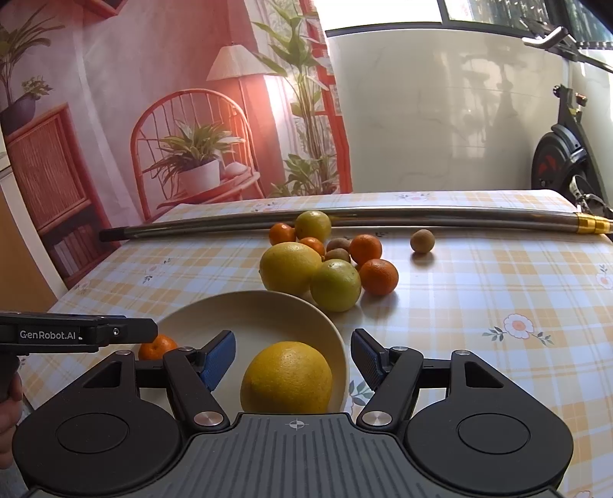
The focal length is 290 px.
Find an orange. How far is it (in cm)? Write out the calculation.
Position in the image: (377, 274)
Endpoints: (378, 259), (378, 295)
Size in pixels = 295 - 259 = 36 px
Physical size ~ 3.4 cm
Distance from the camera = focal length * physical size / size in pixels = 290 * 3.4 / 36 = 27.4 cm
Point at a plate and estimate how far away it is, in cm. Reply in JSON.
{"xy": [263, 318], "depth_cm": 26.0}
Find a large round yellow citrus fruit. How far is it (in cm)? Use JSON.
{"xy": [288, 364], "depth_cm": 14.9}
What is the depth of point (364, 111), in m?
1.205
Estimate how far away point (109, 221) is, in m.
0.677
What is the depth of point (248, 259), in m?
0.381
